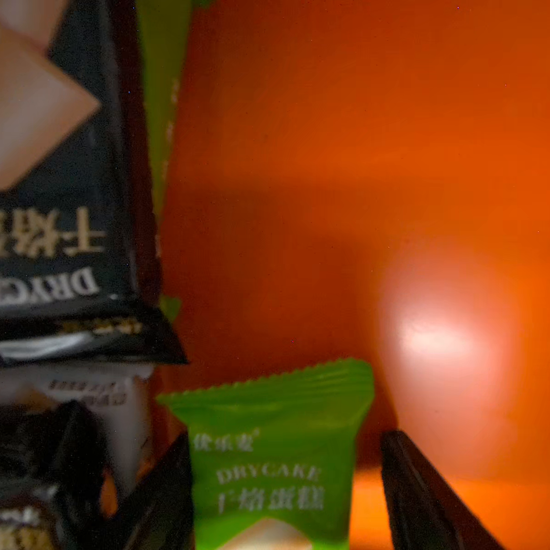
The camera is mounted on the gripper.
### Give me the fingertip distance to the green packet at x=272, y=476. In inches, please. Number only.
0.6

